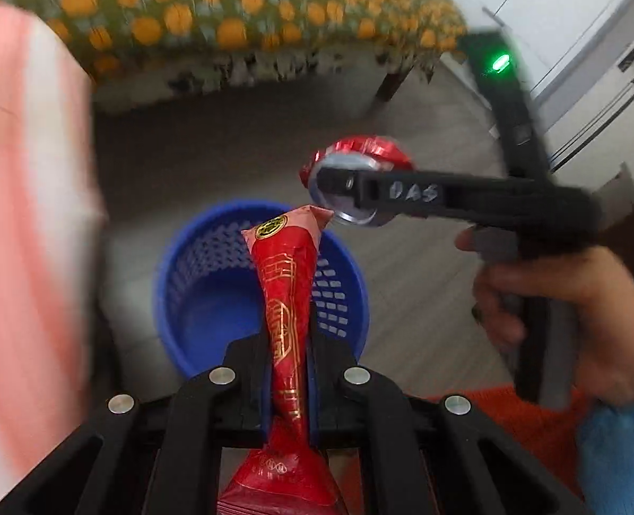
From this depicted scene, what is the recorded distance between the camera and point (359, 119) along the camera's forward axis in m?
0.972

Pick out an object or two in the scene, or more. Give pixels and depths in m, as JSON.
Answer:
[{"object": "red wrapper", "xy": [287, 332], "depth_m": 0.099}]

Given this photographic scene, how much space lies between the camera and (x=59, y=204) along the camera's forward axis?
106 millimetres

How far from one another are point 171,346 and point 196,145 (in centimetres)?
55.0

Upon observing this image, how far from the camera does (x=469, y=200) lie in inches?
4.93

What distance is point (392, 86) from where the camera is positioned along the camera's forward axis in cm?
104.1

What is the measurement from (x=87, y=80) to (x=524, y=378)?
0.335 meters

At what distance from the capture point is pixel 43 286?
0.092 meters

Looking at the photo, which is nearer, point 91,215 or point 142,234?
point 91,215

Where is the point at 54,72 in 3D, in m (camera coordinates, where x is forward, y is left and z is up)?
(0.129, 0.164, 0.115)

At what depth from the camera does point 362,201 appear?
16.0 cm

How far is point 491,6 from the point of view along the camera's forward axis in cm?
104.8

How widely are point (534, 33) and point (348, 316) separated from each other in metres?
1.577

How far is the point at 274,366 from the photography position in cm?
9.3

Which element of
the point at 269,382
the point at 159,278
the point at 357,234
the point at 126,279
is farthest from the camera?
the point at 357,234

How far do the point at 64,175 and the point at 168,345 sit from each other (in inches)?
8.59

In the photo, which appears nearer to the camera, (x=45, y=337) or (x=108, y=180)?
(x=45, y=337)

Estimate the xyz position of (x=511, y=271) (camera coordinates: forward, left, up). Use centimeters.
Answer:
(12.8, -8.8, -0.7)
